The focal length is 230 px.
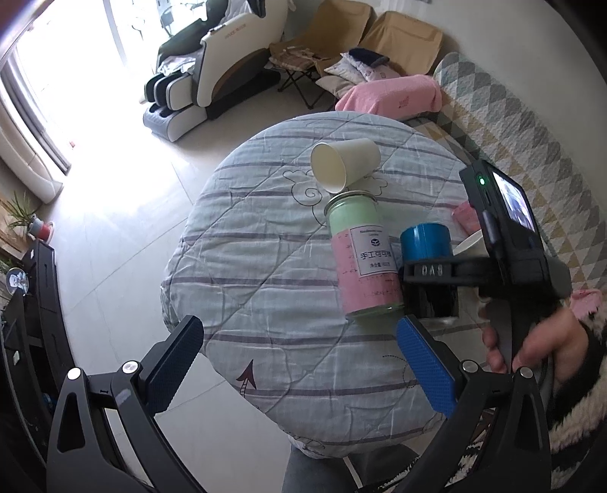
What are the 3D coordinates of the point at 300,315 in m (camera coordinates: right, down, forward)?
(0.002, 0.074, 0.257)

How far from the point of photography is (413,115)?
36.43 inches

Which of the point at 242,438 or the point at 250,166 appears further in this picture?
the point at 242,438

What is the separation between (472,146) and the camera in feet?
2.930

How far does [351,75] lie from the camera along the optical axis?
1.053 m

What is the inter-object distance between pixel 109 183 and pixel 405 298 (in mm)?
1922

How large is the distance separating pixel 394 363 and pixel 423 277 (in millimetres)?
127

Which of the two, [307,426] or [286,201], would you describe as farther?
[286,201]

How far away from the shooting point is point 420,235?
0.239m

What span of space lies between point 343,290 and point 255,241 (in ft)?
0.417

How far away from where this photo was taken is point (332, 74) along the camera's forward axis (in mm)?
1121

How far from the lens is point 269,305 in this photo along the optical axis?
261mm

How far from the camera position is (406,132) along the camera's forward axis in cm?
40.1

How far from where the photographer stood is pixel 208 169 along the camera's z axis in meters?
1.290

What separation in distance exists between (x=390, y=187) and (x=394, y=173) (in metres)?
0.036

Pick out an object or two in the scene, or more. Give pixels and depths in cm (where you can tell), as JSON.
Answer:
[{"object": "round table", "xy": [247, 273], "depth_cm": 27.5}, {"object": "massage chair", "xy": [197, 76], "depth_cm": 106.7}, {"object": "patterned cover", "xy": [505, 125]}, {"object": "white paper cup", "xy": [343, 163], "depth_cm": 27.2}]

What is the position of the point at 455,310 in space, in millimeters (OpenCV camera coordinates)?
(172, 66, 208)

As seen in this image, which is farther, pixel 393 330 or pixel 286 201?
pixel 286 201
